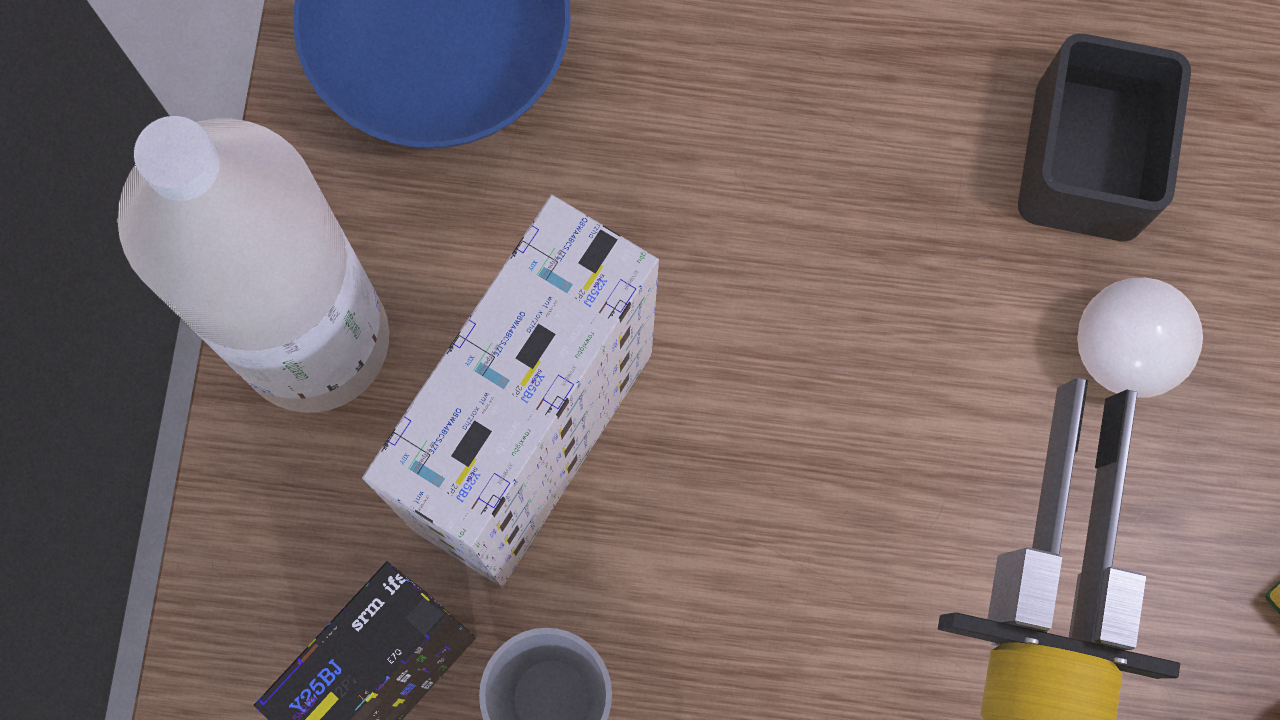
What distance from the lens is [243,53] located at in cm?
182.8

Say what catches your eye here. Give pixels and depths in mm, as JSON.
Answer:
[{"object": "bin", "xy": [1105, 137], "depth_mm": 1000}]

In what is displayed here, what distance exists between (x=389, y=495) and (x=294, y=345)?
0.108 m

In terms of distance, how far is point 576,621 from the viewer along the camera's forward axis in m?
0.937

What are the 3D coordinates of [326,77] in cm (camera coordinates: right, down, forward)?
(-18.1, -16.3, 97.9)

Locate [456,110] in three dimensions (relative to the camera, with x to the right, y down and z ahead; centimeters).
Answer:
(-10.8, -14.7, 99.7)

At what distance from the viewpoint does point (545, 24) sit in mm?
994

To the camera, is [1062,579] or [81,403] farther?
[81,403]

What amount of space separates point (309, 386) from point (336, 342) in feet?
0.169

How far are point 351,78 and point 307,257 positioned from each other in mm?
278

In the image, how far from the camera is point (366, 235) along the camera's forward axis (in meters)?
0.985

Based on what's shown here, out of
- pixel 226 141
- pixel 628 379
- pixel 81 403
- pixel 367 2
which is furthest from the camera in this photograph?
pixel 81 403

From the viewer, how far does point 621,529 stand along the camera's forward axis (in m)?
0.948

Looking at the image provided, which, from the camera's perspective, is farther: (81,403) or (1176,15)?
(81,403)

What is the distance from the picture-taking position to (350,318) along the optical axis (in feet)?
2.806

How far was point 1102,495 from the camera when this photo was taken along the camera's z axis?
64.9 centimetres

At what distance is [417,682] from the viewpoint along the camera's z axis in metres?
0.860

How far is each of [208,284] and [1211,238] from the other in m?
0.584
